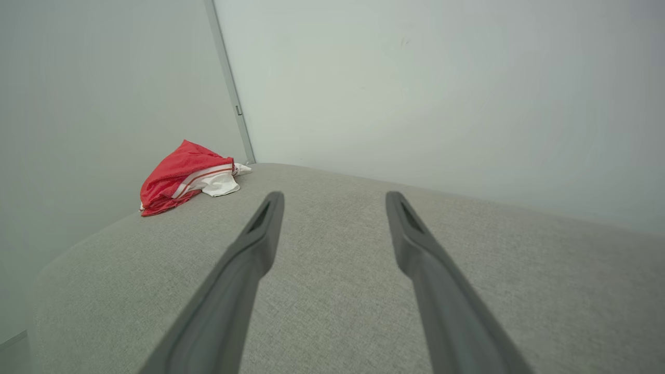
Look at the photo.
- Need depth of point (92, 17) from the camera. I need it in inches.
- 23.8 inches.
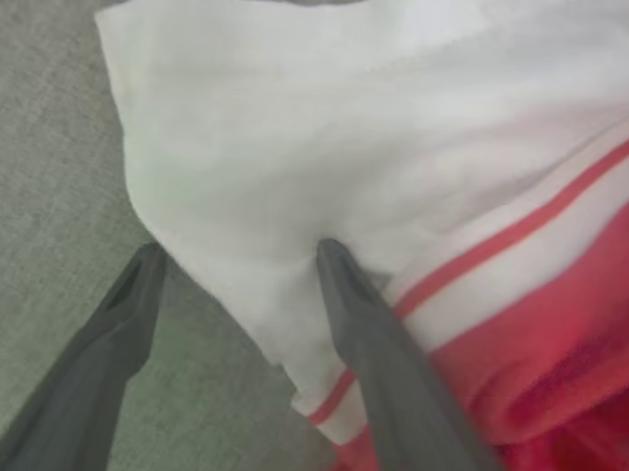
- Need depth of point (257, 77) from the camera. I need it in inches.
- 3.4 inches.
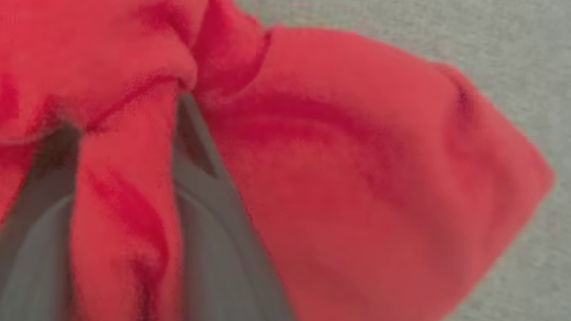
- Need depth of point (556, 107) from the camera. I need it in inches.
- 8.4 inches.
